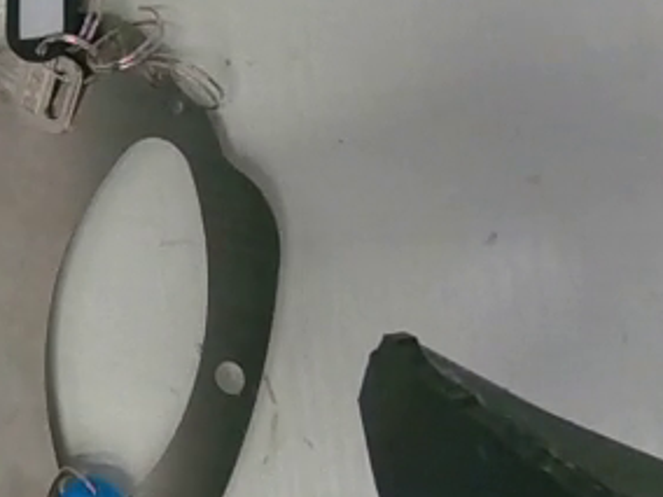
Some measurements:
> Say how far pixel (463, 115) is from pixel (542, 346). Report lengths in inches.
about 2.3 in
> how far apart pixel (22, 190) and pixel (54, 397)
Report lengths in inches.
about 2.6 in
> I'd like the distance from the camera to pixel (92, 423). Report lengths in inches.
about 12.1 in
> Which has the larger distance to the camera, pixel (552, 190) or pixel (54, 397)?
pixel (54, 397)
